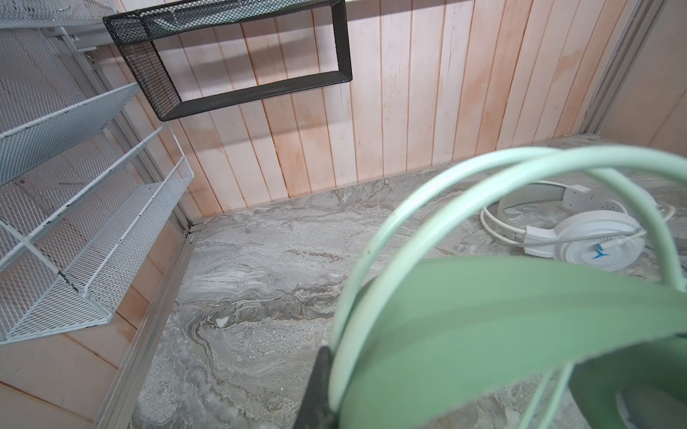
pixel (149,372) camera range = 357 mm
the white headphones near (587,241) depth = 337 mm
farther item, pixel (535,41) vs pixel (104,131) = Pixel (535,41)
range to pixel (605,71) = 646 mm
dist the white headphones near (587,241) to pixel (104,131) = 821 mm
